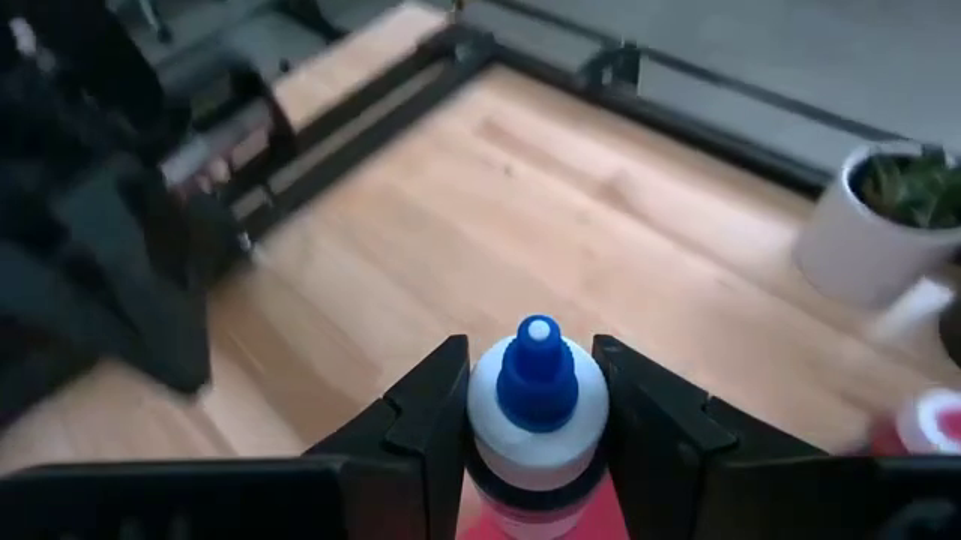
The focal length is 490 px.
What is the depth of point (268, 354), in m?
0.347
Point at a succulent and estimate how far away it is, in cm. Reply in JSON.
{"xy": [909, 186], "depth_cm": 26.2}
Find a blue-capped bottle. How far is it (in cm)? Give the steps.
Pixel: (538, 405)
Edges: (472, 427), (604, 427)
Size in the image = 604 - 472 = 132 px
Physical size ~ 2.3 cm
Distance = focal length * physical size / size in the image = 490 * 2.3 / 132 = 8.5 cm
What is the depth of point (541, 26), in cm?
207.0
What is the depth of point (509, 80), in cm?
49.7
